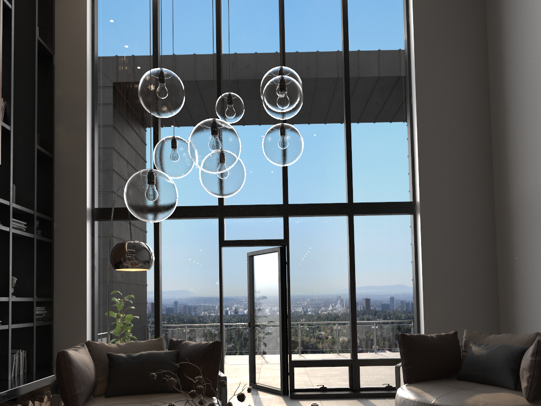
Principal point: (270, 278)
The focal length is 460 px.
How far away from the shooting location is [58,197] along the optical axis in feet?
19.6

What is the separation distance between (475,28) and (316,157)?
2635mm

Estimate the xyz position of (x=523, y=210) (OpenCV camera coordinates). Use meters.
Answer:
(2.87, -0.77, 5.25)

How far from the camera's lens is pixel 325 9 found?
6345mm

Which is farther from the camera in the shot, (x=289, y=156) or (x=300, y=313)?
(x=300, y=313)

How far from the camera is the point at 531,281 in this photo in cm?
512

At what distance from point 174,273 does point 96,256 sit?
106 cm

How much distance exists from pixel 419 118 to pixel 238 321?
18436 mm

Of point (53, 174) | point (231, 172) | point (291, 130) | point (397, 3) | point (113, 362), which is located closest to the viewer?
point (231, 172)

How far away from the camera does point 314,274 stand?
616 centimetres

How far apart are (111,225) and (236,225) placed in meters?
1.81

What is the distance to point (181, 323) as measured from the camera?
6143 mm

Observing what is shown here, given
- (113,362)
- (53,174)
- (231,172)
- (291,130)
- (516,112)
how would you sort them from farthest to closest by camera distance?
1. (53,174)
2. (516,112)
3. (113,362)
4. (291,130)
5. (231,172)

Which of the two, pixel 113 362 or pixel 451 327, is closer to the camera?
pixel 113 362

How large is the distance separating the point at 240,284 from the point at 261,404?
18.2m

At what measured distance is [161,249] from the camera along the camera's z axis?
620cm

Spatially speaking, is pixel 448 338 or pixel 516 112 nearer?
pixel 448 338

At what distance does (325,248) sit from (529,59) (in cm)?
311

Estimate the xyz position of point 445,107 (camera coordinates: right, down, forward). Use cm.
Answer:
(227, -221, 599)

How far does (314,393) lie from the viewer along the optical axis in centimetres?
590

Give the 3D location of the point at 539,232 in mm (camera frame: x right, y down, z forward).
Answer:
(2874, -491, 4937)

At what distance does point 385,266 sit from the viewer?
616 cm

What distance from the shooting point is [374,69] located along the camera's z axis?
6300mm
